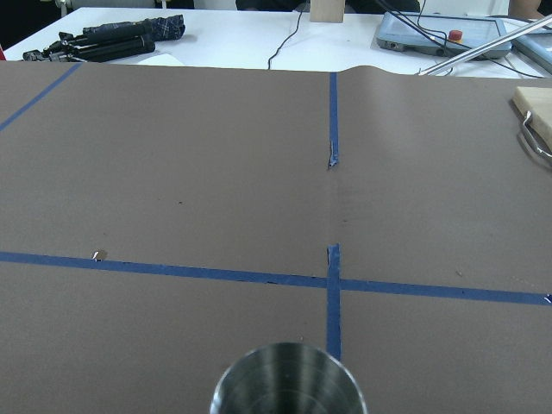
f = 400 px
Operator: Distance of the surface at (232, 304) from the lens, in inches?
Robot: Looks like 11.5 inches.
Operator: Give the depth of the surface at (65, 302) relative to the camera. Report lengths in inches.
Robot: It's roughly 11.6 inches from the lens.
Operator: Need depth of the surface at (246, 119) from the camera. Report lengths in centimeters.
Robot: 49.9 centimeters, roughly.
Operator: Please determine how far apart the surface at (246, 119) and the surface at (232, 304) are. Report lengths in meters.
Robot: About 0.276 meters apart.
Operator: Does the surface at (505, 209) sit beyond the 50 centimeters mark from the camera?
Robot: no
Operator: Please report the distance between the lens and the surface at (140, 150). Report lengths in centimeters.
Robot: It's 44.8 centimeters away.
